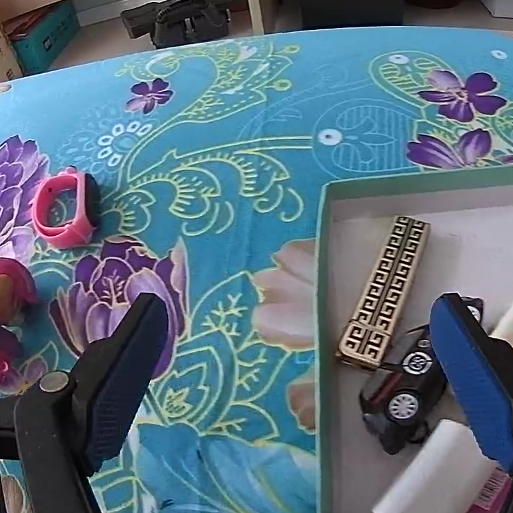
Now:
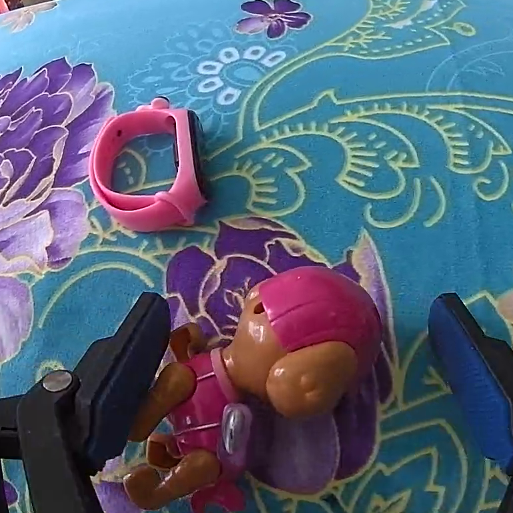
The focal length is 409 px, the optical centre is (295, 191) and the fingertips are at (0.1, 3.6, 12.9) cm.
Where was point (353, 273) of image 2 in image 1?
[169, 263]
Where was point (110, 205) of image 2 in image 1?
[43, 235]
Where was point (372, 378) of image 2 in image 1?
[175, 322]
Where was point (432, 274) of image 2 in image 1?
[214, 261]
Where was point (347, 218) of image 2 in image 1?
[171, 232]
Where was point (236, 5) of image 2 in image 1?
[127, 88]
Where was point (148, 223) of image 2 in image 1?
[63, 243]
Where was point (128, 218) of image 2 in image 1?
[53, 241]
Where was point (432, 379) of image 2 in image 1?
[207, 322]
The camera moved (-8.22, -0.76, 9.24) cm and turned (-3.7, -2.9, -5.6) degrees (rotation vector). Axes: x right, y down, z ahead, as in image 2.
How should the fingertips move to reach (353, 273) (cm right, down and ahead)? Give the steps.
Same point in image 1: (169, 263)
Lens distortion: small
With the camera's turn undone = (169, 263) rotated by (3.7, 2.9, 5.6) degrees = (187, 224)
Shift in x = 187 - 353 = -166 px
Pixels from centre = 187 - 295 = -108 px
Depth = (focal length × move right - pixels from centre × move ahead) / shift = (409 × (-8.22) - (-108) × 9.24) / (-166) = (-3361.98 - (-997.92)) / (-166) = -2364.06 / (-166) = 14.2 cm
Right of the camera = (x - centre x) × depth / focal length = (353 - 295) × 14.2 / 409 = 2.0 cm
Down from the camera = (y - centre y) × depth / focal length = (273 - 191) × 14.2 / 409 = 2.8 cm
Offset = (right, down, depth) - fingertips = (2.0, 2.8, 14.2) - (0.1, 3.6, 12.9) = (1.9, -0.8, 1.3) cm
Is that point where the fingertips would close? maybe
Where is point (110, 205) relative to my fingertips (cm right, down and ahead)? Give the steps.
Same point in image 1: (43, 235)
Lens distortion: too large to triangulate
Depth by eye ≈ 14.4 cm
Right of the camera ≈ -7.0 cm
Down from the camera ≈ 0.5 cm
Offset = (right, down, depth) - fingertips = (-7.0, 0.5, 14.4) - (0.1, 3.6, 12.9) = (-7.1, -3.1, 1.5) cm
Is that point where the fingertips would close? no
